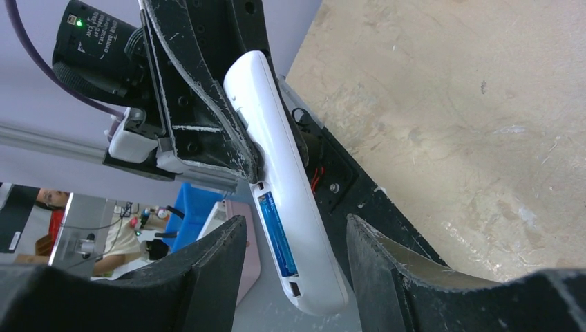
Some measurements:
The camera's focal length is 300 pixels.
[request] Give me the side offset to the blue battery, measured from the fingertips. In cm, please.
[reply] Left: 0.9 cm
